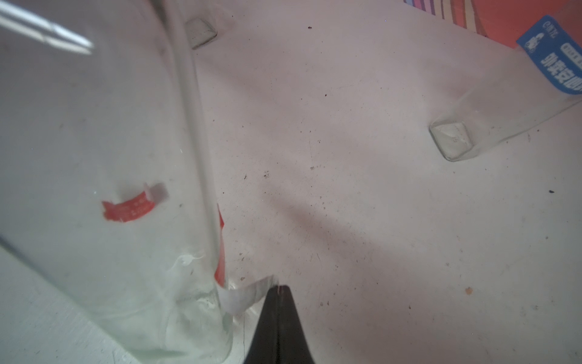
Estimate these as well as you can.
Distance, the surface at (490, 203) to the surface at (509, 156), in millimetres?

roughly 76 millimetres

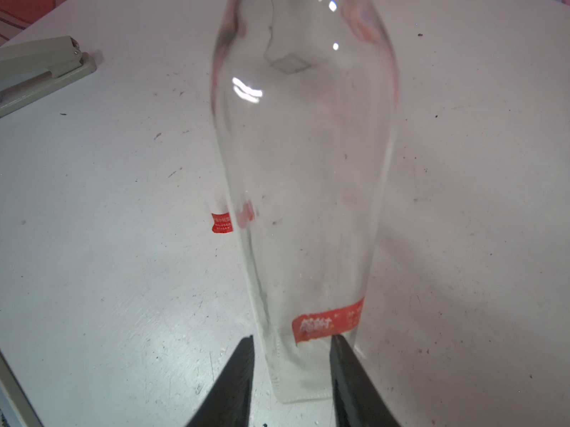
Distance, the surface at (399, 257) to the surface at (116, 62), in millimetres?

roughly 439 millimetres

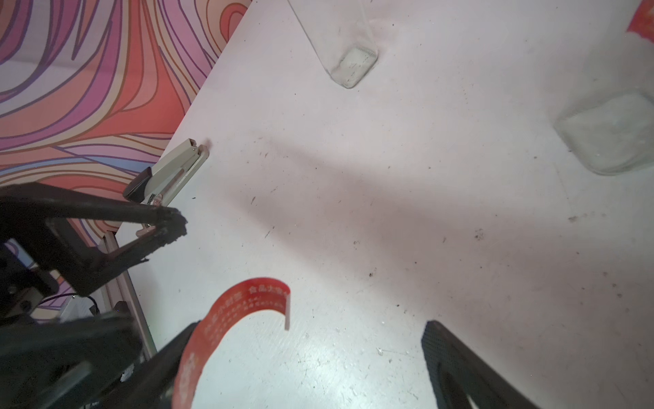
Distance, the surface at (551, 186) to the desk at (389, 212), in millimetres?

roughly 115 millimetres

